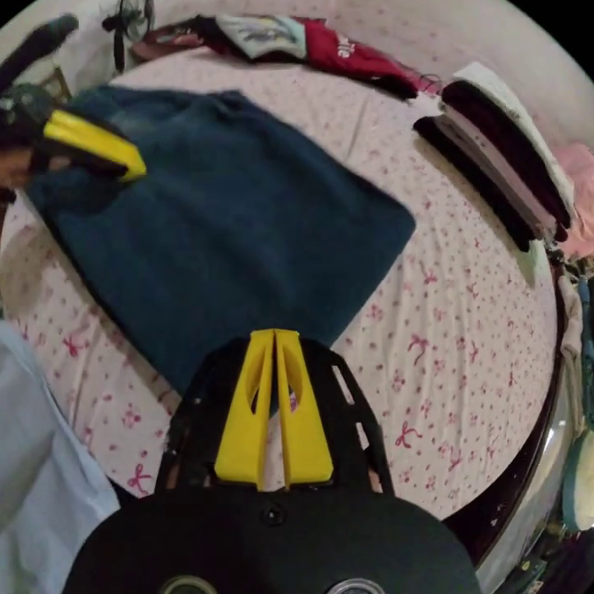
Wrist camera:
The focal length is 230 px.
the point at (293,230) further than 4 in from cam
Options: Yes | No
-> Yes
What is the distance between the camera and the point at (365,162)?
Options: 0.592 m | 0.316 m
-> 0.316 m
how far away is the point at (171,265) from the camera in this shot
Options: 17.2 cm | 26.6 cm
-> 17.2 cm
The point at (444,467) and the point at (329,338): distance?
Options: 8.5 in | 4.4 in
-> 8.5 in
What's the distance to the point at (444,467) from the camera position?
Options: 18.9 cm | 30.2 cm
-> 18.9 cm
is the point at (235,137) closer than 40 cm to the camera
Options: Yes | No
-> Yes
